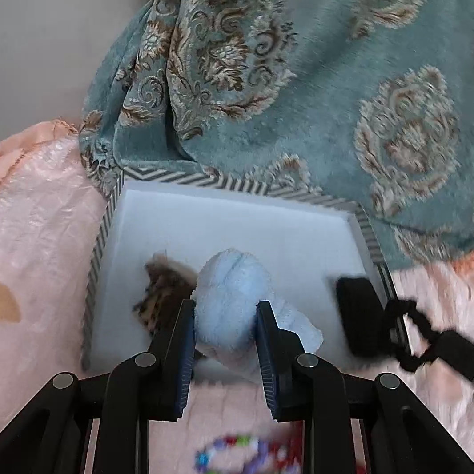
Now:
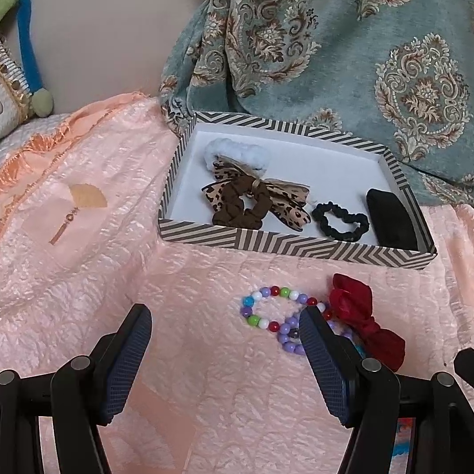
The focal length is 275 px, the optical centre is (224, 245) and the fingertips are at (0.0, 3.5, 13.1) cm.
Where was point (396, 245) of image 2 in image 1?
[365, 345]
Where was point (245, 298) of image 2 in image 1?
[198, 454]
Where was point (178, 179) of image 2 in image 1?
[102, 277]
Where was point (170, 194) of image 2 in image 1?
[95, 304]
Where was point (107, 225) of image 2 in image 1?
[26, 352]
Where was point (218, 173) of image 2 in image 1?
[151, 270]
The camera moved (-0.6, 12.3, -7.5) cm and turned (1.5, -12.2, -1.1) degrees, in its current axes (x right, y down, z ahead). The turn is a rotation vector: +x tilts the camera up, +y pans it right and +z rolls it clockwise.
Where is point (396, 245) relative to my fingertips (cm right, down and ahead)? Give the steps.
Match in image 1: (365, 345)
Lens distortion: too large to triangulate
Depth: about 27.9 cm
Right of the camera: about 20.4 cm
Down from the camera: about 0.1 cm
From the fingertips = (right, down, depth) - fingertips = (20.4, 0.1, 27.9) - (0.0, 3.5, 13.1) = (20.4, -3.4, 14.8) cm
Would closing now pinch that exact spot? no
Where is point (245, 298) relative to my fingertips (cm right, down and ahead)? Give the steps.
Match in image 1: (198, 454)
Lens distortion: too large to triangulate
Depth: about 24.4 cm
Right of the camera = (x - centre x) * depth / focal length = (245 - 224) * 24.4 / 275 = 1.9 cm
Down from the camera = (y - centre y) * depth / focal length = (298 - 245) * 24.4 / 275 = 4.7 cm
From the fingertips = (right, down, depth) - fingertips = (1.9, 4.7, 24.4) - (0.0, 3.5, 13.1) = (1.9, 1.2, 11.3) cm
Would closing now pinch that exact spot? no
